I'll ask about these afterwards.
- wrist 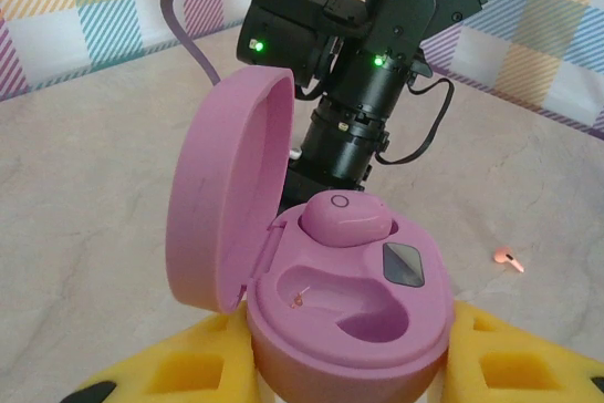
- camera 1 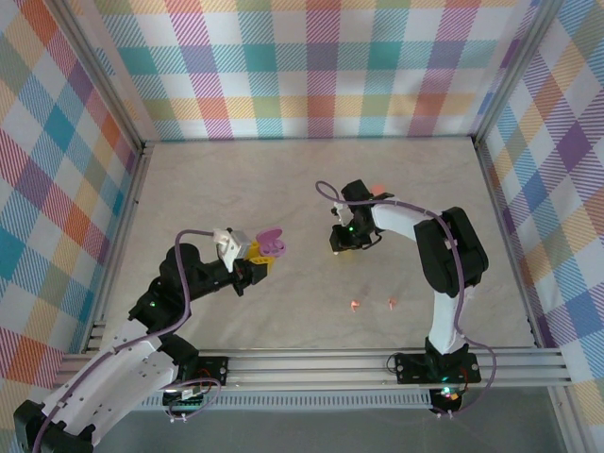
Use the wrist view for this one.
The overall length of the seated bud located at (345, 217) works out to 2 cm.
